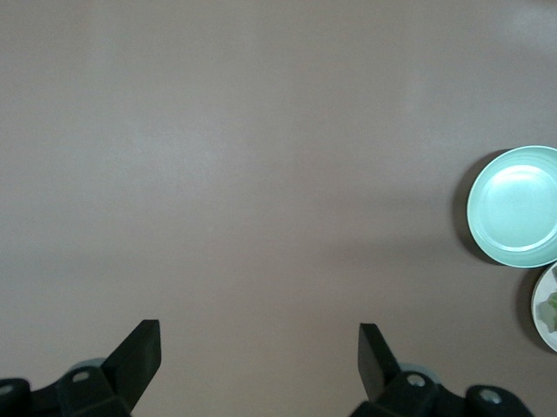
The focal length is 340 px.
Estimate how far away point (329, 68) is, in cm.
54.5
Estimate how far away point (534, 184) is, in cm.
55.2
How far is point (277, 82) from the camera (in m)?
0.550
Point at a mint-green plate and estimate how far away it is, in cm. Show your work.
Position in the image: (513, 195)
Edges: (512, 149), (512, 265)
Apparent size = 265 - 149 = 116 px
Actual size ≈ 19.1 cm
Distance = focal length * actual size / apparent size = 340 * 19.1 / 116 = 56.0 cm
